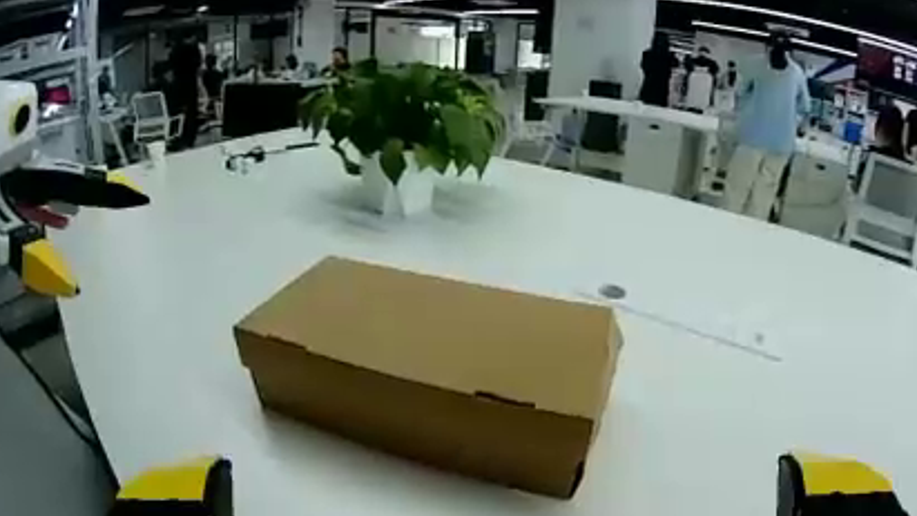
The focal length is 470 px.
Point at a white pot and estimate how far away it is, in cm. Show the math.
Location: (393, 199)
Endpoints: (362, 184), (433, 184)
Apparent size = 433 - 362 = 71 px
True size ≈ 13.8 cm
Depth = focal length · true size / apparent size = 470 · 13.8 / 71 = 91.4 cm
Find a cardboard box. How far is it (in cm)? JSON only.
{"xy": [471, 378], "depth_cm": 31.6}
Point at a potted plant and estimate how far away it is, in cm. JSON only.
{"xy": [413, 121], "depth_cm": 77.2}
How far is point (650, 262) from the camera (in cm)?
73.9
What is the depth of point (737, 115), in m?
2.500
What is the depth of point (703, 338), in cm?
53.7
